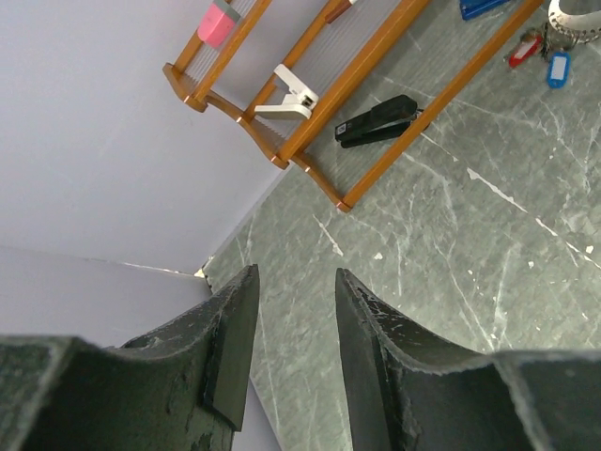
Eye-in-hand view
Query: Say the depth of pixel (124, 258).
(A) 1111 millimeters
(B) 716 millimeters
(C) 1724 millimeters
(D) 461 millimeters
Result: (B)
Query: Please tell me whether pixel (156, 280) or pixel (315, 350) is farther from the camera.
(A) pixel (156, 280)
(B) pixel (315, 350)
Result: (A)
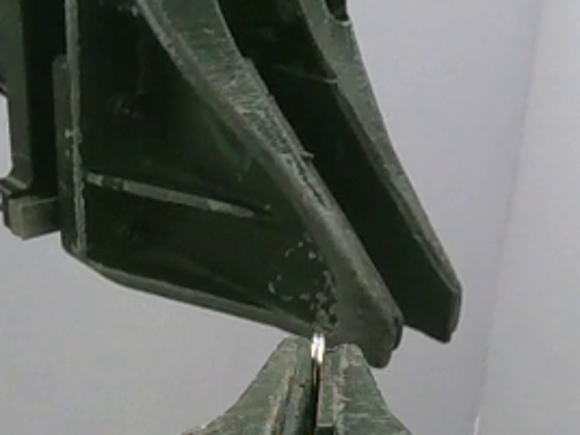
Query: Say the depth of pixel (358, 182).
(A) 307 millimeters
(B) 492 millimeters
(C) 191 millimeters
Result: (C)
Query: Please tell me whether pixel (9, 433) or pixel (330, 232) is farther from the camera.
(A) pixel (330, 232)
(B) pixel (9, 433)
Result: (B)
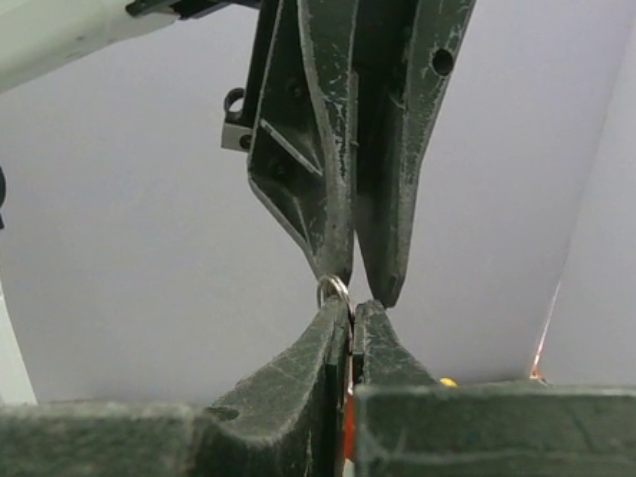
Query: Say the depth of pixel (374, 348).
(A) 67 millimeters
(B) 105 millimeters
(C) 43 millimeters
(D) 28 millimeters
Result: (B)
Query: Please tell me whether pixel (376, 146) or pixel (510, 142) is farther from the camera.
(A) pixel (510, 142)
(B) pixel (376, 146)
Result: (A)
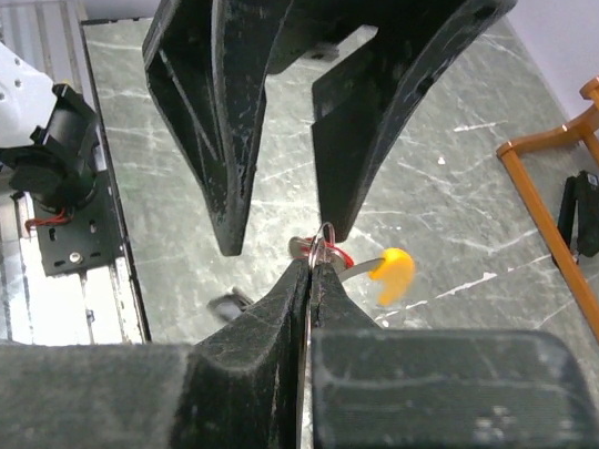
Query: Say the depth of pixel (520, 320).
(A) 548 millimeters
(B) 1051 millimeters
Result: (A)
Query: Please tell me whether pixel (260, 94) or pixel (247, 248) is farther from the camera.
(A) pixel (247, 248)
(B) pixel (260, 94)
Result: (A)
